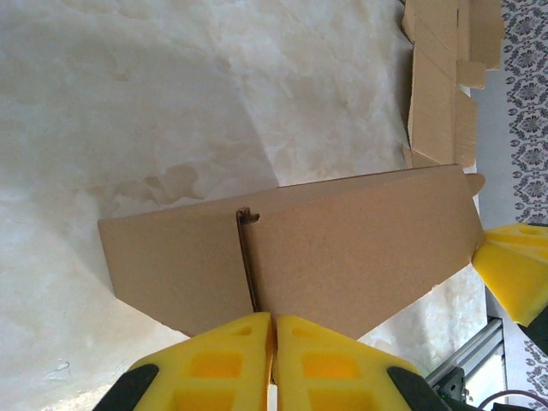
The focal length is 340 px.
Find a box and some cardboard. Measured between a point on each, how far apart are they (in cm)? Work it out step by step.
Box: pixel (455, 34), depth ~ 57.5 cm
Cardboard: pixel (337, 253), depth ~ 11.4 cm
Offset in the image plane ~ 43.6 cm
Depth offset = 57.5 - 11.4 = 46.1 cm
Total distance = sqrt(offset in the image plane**2 + depth offset**2) = sqrt(43.6**2 + 46.1**2) = 63.5 cm
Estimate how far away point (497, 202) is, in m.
0.657
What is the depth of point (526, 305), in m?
0.152
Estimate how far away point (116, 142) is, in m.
0.214
